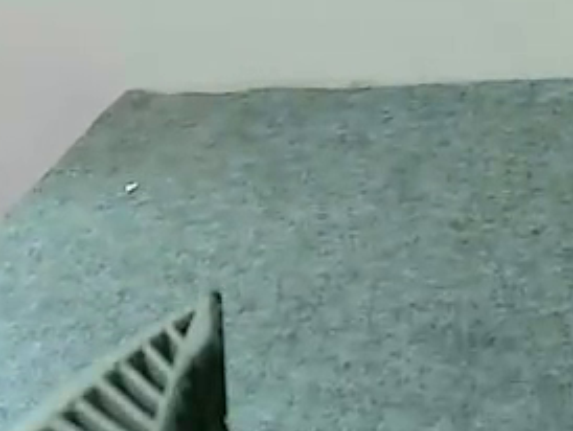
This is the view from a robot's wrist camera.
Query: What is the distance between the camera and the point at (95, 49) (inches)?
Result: 25.2in
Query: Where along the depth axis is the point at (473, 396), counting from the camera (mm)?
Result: 340mm
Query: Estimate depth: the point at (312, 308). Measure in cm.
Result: 41.0cm
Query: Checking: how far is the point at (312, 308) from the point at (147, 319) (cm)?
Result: 8.0cm
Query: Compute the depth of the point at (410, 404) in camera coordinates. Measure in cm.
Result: 34.6cm
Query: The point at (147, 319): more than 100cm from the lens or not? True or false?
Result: false
